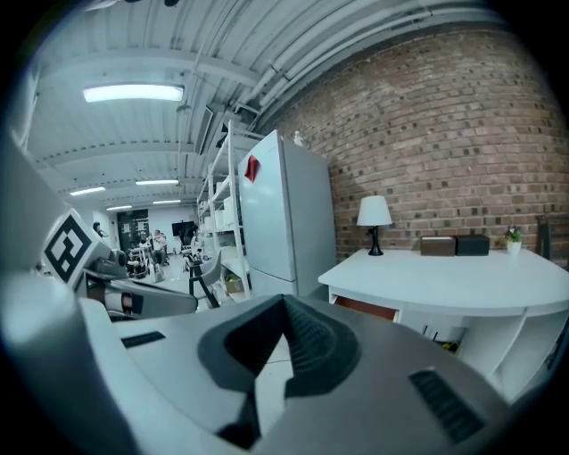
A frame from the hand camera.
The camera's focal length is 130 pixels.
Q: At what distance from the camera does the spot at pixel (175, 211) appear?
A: ~4325mm
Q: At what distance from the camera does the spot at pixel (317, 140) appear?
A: ~1151mm
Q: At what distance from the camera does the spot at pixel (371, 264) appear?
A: ~646mm
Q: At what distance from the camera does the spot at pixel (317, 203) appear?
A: ~887mm
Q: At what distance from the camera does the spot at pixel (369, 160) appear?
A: ~845mm
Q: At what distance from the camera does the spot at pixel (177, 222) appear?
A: ~4345mm
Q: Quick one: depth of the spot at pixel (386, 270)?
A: ~541mm
